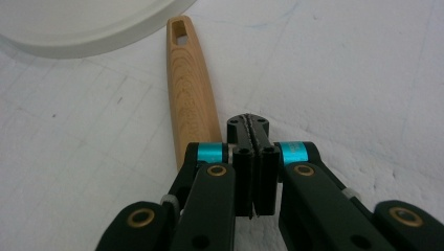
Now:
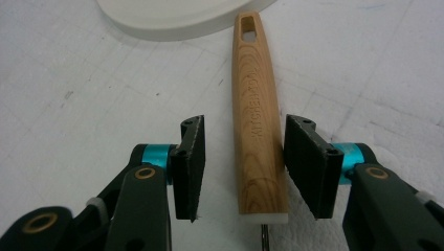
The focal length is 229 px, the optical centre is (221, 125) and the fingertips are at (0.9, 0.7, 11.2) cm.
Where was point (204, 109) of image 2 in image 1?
[103, 129]
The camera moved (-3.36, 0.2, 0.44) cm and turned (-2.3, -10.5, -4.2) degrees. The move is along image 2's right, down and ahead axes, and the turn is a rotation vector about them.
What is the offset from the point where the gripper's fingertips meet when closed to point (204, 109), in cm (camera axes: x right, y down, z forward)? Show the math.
Match in image 1: (103, 129)
Lens distortion: small
Without the rotation = (103, 129) rotated by (2.3, 10.5, 4.2) degrees = (152, 113)
Shift in x = 152 - 204 = -52 px
Pixels from centre = 152 - 221 = -69 px
Depth = (focal length * move right - pixels from centre * move ahead) / shift = (229 * (-3.36) - (-69) * 0.44) / (-52) = (-769.44 - (-30.36)) / (-52) = -739.08 / (-52) = 14.2 cm
Right of the camera = (x - centre x) * depth / focal length = (204 - 221) * 14.2 / 229 = -1.1 cm
Down from the camera = (y - centre y) * depth / focal length = (109 - 125) * 14.2 / 229 = -1.0 cm
Offset = (right, down, depth) - fingertips = (-1.1, -1.0, 14.2) - (0.9, 0.7, 11.2) = (-2.0, -1.7, 3.0) cm
Between the fingers? no
